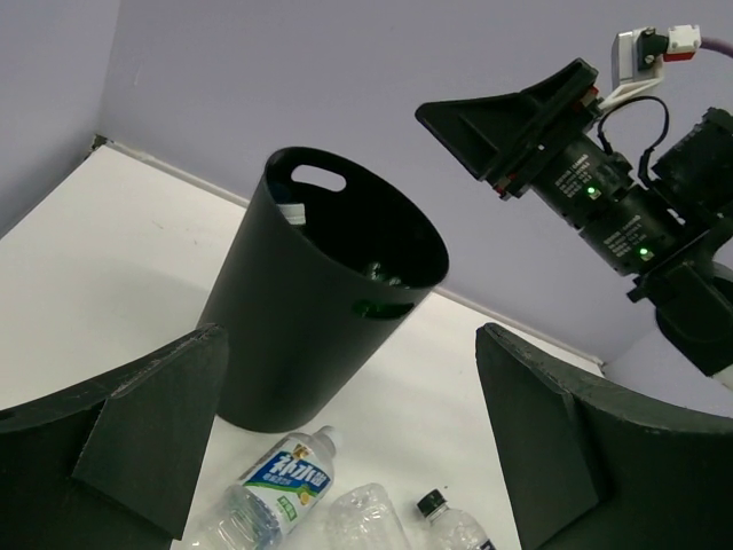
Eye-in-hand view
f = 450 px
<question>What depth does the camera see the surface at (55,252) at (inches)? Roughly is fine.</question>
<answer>20 inches</answer>
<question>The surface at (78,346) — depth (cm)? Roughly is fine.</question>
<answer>44 centimeters</answer>
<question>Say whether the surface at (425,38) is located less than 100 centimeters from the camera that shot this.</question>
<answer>yep</answer>
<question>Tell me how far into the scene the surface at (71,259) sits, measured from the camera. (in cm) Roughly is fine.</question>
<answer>51 centimeters</answer>
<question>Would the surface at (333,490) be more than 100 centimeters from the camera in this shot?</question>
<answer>nope</answer>
